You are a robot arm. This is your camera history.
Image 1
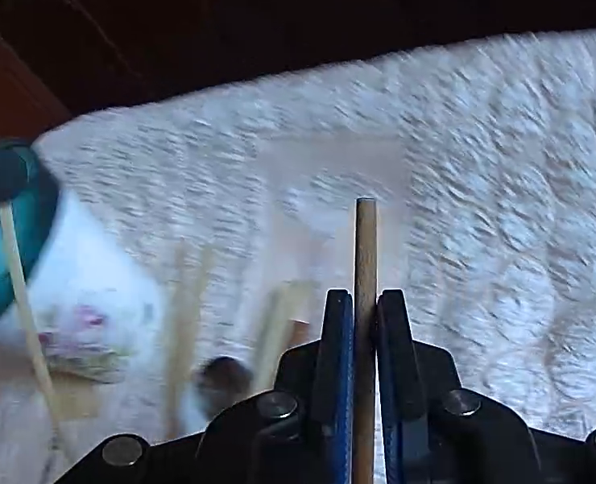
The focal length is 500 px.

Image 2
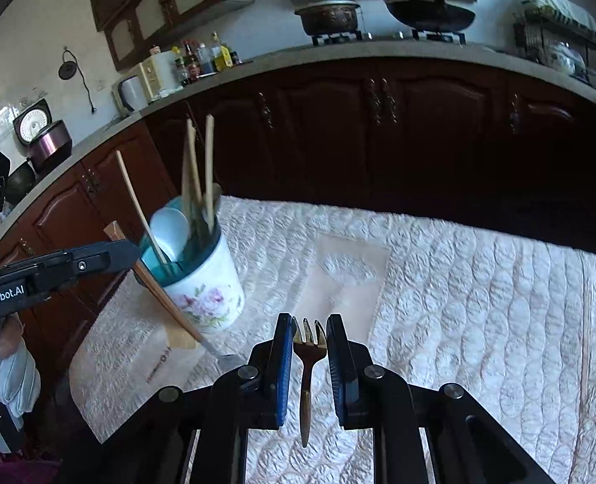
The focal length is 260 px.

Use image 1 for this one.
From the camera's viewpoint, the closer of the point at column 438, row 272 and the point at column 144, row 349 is the point at column 438, row 272.
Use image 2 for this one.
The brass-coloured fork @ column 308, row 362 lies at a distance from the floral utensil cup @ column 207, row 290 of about 0.18 m.
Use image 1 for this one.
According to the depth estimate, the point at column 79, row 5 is 0.99 m from the camera.
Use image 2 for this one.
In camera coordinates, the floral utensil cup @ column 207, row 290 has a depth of 0.26 m.
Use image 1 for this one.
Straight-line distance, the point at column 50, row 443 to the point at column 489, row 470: 0.36 m.
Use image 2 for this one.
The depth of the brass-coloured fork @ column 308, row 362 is 0.11 m.
